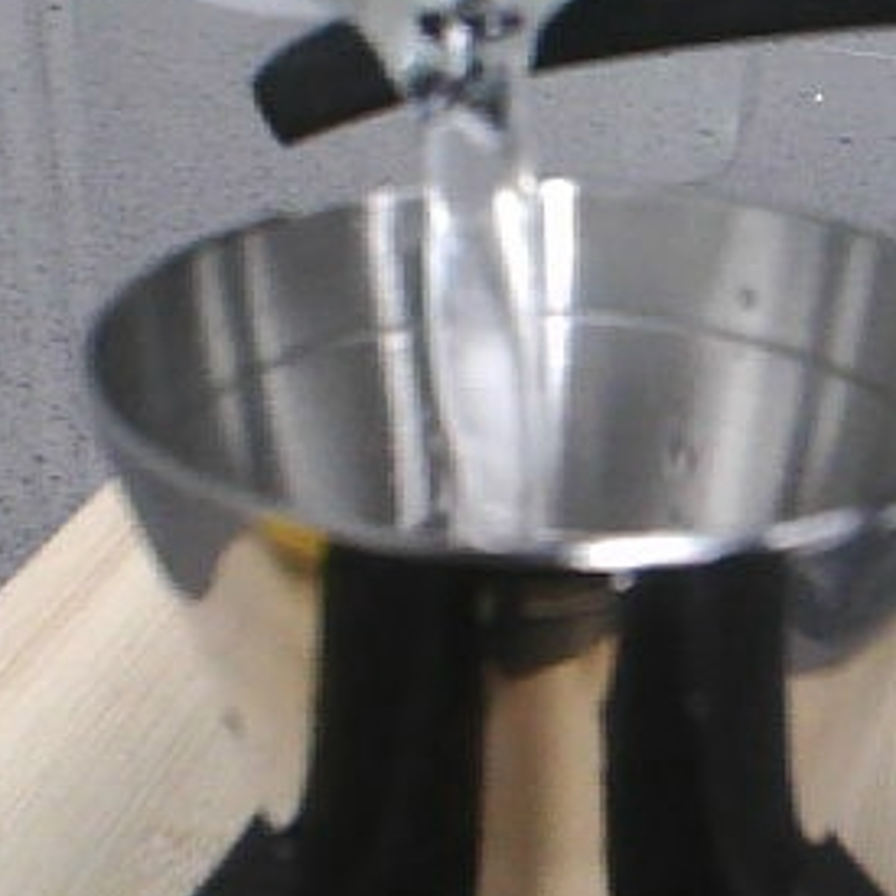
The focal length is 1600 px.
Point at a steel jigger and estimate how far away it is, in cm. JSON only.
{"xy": [555, 757], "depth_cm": 7.0}
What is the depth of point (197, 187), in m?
0.552
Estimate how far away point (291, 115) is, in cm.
11.5
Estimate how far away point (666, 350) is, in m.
0.105
